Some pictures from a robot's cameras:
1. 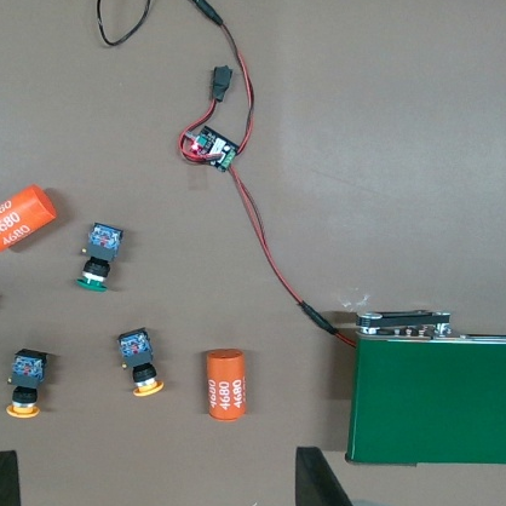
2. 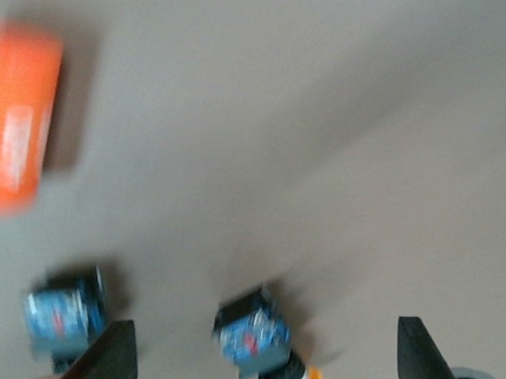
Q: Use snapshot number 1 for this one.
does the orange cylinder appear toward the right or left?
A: left
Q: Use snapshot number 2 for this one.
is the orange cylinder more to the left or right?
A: left
